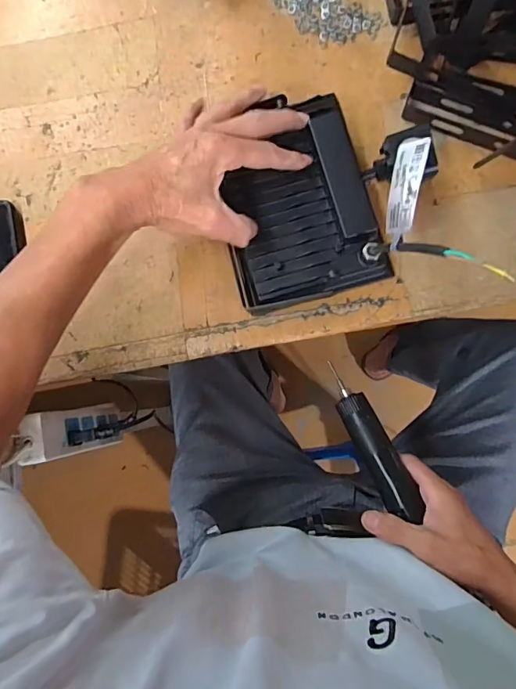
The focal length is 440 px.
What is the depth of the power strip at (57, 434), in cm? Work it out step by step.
Edge pixels: (19, 429), (124, 415)
Actual span ≈ 14.4 cm
Apparent span = √((124 - 19)² + (429 - 415)²) = 106 px
Distance = focal length × actual span / apparent span = 440 × 14.4 / 106 = 59.8 cm
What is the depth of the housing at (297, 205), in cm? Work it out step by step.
Edge pixels: (268, 98), (328, 296)
Actual span ≈ 18.4 cm
Apparent span = √((328 - 268)² + (296 - 98)²) = 207 px
Distance = focal length × actual span / apparent span = 440 × 18.4 / 207 = 39.1 cm
